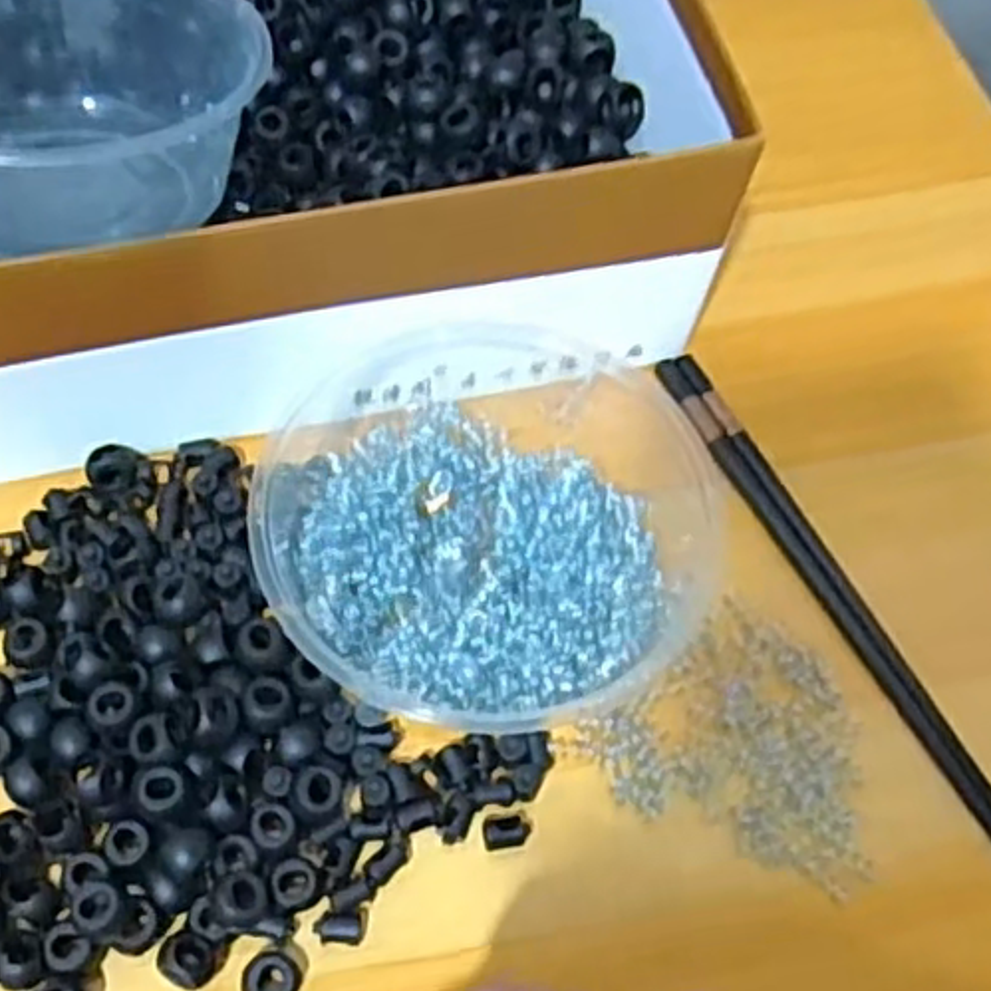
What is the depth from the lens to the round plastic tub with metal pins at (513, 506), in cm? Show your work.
Edge pixels: (247, 530), (722, 530)
Physical size parallel to the image plane ≈ 16.1 cm
Size in the image = 722 - 247 = 475 px
Focal length ≈ 1200 px
Depth = focal length * physical size / size in the image = 1200 * 16.1 / 475 = 40.7 cm
